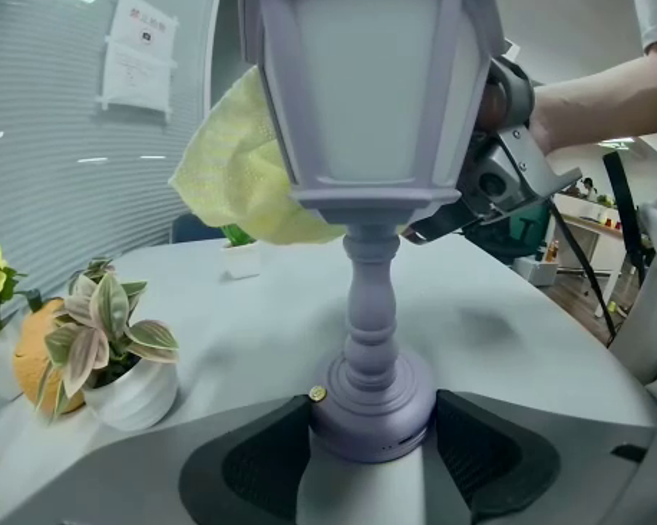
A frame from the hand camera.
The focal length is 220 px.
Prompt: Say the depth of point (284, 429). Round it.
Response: 7 centimeters.

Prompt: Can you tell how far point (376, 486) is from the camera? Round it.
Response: 6 centimeters.

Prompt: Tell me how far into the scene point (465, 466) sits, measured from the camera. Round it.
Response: 5 centimeters.

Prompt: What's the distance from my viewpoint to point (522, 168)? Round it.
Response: 9 centimeters.

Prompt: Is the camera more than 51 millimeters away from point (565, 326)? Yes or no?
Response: Yes.

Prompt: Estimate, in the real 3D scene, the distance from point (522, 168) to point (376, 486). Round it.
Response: 18 centimeters.

